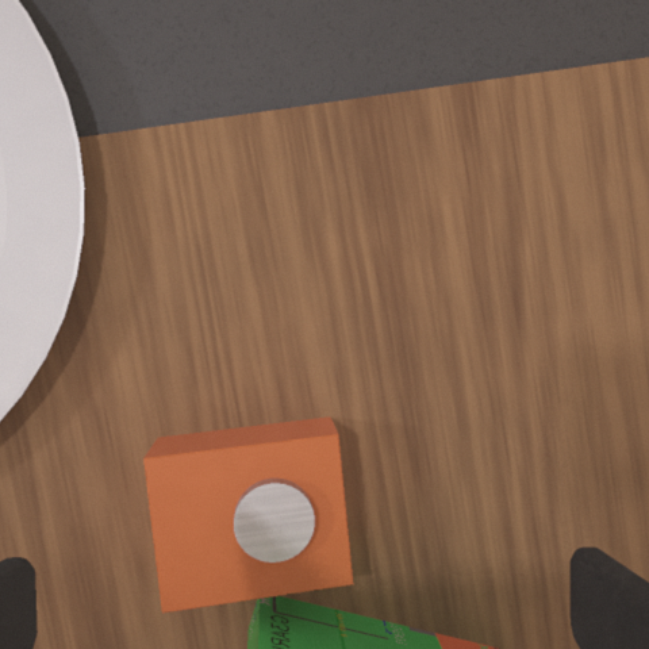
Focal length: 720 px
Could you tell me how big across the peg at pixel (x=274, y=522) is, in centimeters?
3
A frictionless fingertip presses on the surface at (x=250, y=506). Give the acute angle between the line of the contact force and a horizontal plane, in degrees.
89
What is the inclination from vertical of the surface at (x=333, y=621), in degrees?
0
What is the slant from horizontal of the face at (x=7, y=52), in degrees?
27
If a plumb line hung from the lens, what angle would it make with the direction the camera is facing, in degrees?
6
